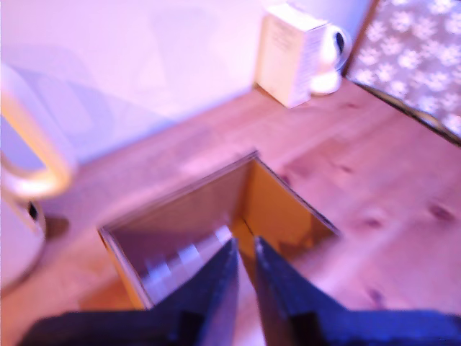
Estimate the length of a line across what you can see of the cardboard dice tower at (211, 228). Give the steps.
Physical size ≈ 15.6 cm
Edge pixels: (117, 268), (296, 194)
Size in pixels = sqrt((296 - 117)^2 + (268 - 194)^2) = 194 px
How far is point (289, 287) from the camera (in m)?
0.088
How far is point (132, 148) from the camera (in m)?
0.497
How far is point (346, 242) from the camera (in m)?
0.429
